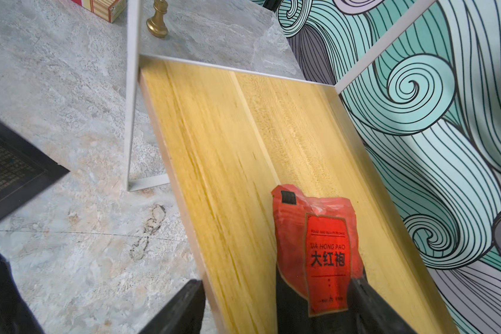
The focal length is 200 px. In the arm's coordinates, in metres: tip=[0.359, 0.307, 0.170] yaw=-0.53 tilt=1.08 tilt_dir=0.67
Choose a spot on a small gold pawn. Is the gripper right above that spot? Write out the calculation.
Small gold pawn: pixel (156, 25)
Spot straight below the gripper: (273, 289)
Gap right in the image ~ -0.120 m
Gap up in the image ~ 0.325 m
Image right, in the arm's axes = (cos(yaw), sin(yaw)) = (cos(-0.53), sin(-0.53)) = (0.863, -0.506)
Image up, in the arm's axes = (-sin(yaw), cos(yaw)) = (0.506, 0.863)
Move = gap right * image right + gap up * image up = -0.120 * (0.863, -0.506) + 0.325 * (0.506, 0.863) = (0.061, 0.341) m
New position = tip + move = (0.359, 0.307) + (0.061, 0.341) = (0.420, 0.648) m
Distance to move = sqrt(0.061**2 + 0.341**2) = 0.346 m
Lined up (within 0.02 m)? 0.346 >= 0.02, so no
